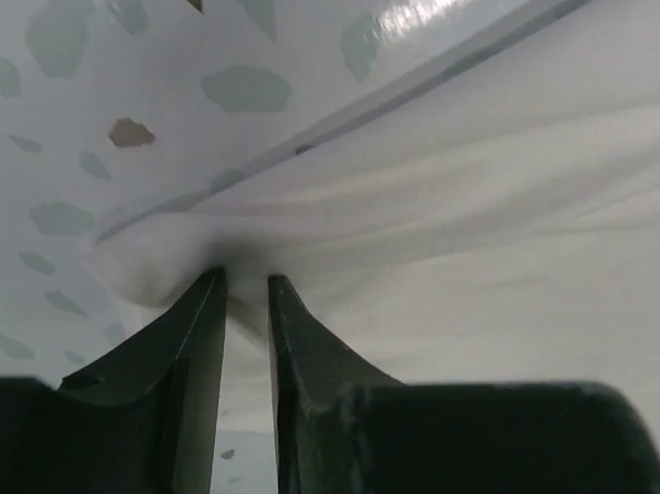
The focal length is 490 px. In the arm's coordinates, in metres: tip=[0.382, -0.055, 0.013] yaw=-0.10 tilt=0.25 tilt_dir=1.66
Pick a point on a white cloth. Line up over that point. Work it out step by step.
White cloth: pixel (476, 236)
Spot straight below the gripper: (245, 274)
Offset right in the image ≈ 0.066 m
Offset up in the image ≈ 0.016 m
Image right, in the arm's axes = (cos(yaw), sin(yaw)) = (cos(-0.10), sin(-0.10)) = (0.995, -0.100)
Image up, in the arm's axes = (-sin(yaw), cos(yaw)) = (0.100, 0.995)
Move = offset right * image right + offset up * image up = 0.066 * (0.995, -0.100) + 0.016 * (0.100, 0.995) = (0.067, 0.009) m
Goal = tip + move = (0.382, -0.055) + (0.067, 0.009) = (0.449, -0.046) m
Distance to move = sqrt(0.067^2 + 0.009^2) = 0.068 m
Lined up before the move (within 0.02 m)? 0.068 >= 0.02, so no
